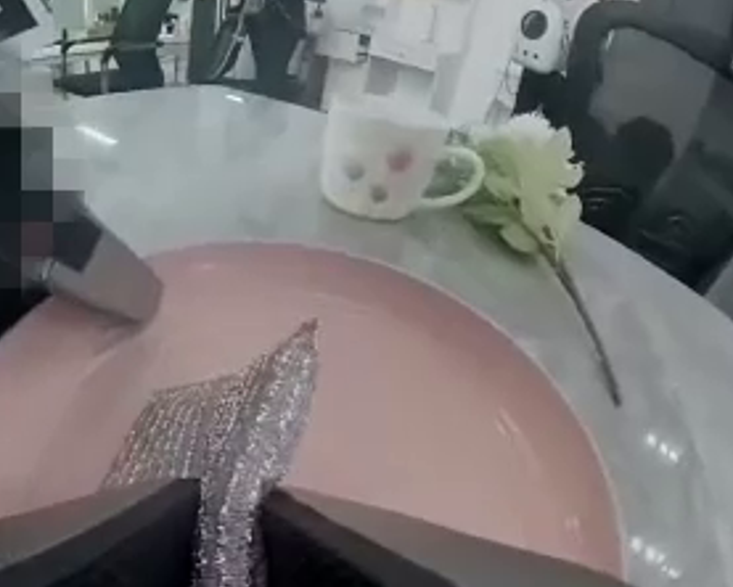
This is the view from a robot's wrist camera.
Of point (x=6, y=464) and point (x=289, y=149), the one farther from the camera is point (x=289, y=149).
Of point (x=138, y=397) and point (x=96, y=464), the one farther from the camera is point (x=138, y=397).
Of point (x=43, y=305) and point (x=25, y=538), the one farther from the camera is point (x=43, y=305).
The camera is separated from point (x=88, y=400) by 13.7 cm.
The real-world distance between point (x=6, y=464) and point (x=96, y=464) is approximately 3.4 cm.
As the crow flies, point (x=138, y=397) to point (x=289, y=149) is 37.2 cm.
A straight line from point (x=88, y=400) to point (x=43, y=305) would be 4.6 cm long.
